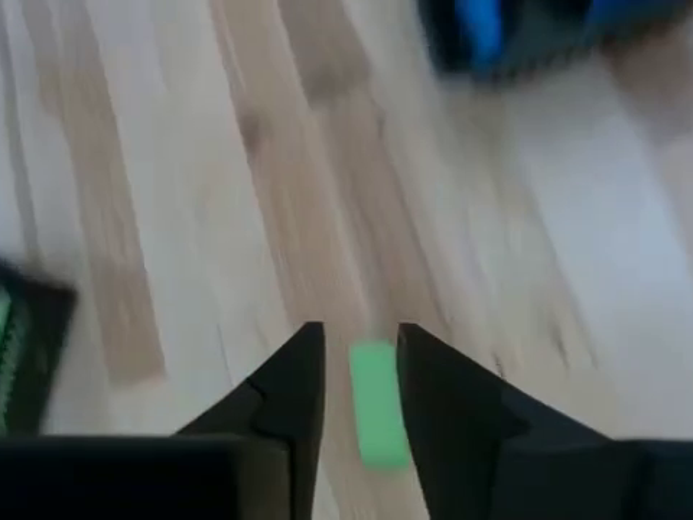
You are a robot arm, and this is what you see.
estimated depth of the point at (331, 288) (millimeters): 239
the point at (72, 124) distance from lens (millimeters): 317
camera depth of the point at (171, 145) (millimeters): 284
Distance (the point at (171, 145), the point at (247, 84)) (millimeters): 62
the point at (459, 67)-the point at (318, 132) closer to camera: point at (459, 67)
range to the point at (3, 33) (millimeters): 354
depth to the point at (247, 84) (millimeters): 268
